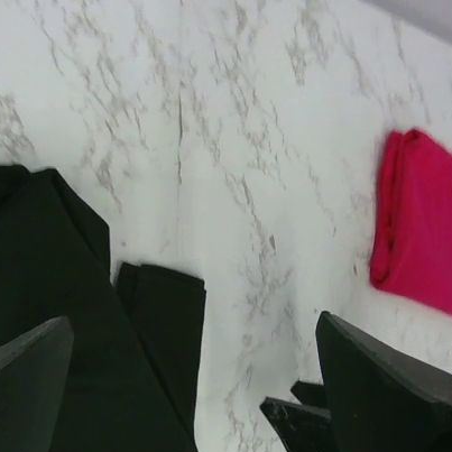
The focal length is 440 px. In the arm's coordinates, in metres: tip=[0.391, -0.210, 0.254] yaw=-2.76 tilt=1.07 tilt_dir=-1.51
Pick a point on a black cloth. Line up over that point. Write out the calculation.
Black cloth: at (37, 266)
Going straight down, the gripper lands at: (50, 321)
Offset right in the picture ≈ -0.016 m
Offset up in the picture ≈ 0.041 m
Picture right, in the arm's axes = (cos(yaw), sin(yaw)) = (cos(-2.76), sin(-2.76)) = (-0.928, -0.372)
Picture up, in the arm's axes = (-sin(yaw), cos(yaw)) = (0.372, -0.928)
Move = offset right * picture right + offset up * picture up = -0.016 * (-0.928, -0.372) + 0.041 * (0.372, -0.928) = (0.030, -0.032) m
New position = tip + move = (0.391, -0.210) + (0.030, -0.032) = (0.421, -0.242) m
Length of the move = sqrt(0.030^2 + (-0.032)^2) = 0.044 m
Lined up before the move (within 0.02 m)? 0.044 >= 0.02, so no
